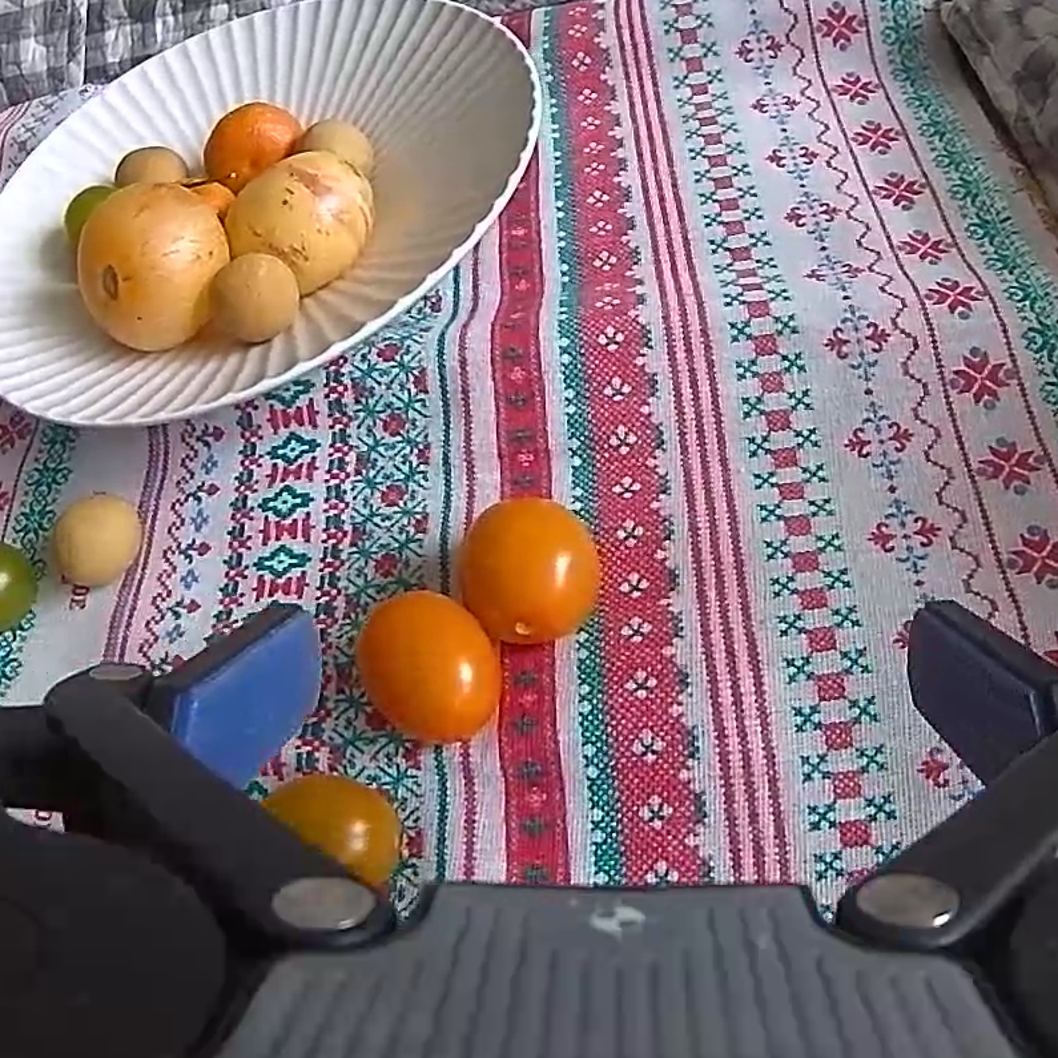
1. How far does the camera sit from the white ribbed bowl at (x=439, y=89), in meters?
Depth: 0.334 meters.
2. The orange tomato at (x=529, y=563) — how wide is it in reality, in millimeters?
roughly 32 millimeters
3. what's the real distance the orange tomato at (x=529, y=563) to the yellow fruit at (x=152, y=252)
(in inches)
Around 5.6 inches.
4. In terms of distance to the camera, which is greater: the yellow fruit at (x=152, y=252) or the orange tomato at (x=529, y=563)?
The yellow fruit, I'd say.
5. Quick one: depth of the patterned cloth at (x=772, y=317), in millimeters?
271 millimeters from the camera.
